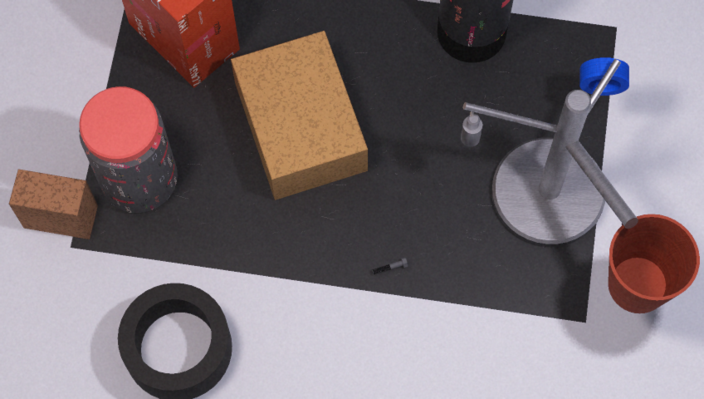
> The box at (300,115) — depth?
~1.61 meters.
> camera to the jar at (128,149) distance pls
~1.50 meters.
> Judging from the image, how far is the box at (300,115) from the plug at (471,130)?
~0.21 meters.
